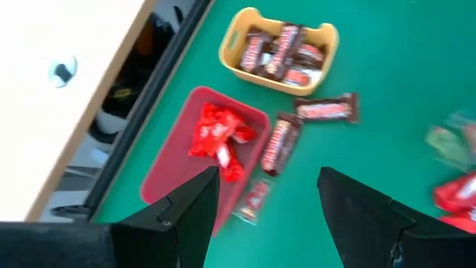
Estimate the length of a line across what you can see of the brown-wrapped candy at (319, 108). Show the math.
Physical size ≈ 8.9 cm
Opposite edges: (295, 108), (358, 108)
Apparent size = 358 - 295 = 63 px
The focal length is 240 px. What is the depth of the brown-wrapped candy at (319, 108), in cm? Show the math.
Depth = focal length · physical size / apparent size = 240 · 8.9 / 63 = 33.9 cm
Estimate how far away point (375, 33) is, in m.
0.372
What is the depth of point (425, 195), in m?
0.317
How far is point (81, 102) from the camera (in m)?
0.458
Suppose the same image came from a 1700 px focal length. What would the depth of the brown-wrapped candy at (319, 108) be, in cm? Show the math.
Depth = focal length · physical size / apparent size = 1700 · 8.9 / 63 = 240.2 cm
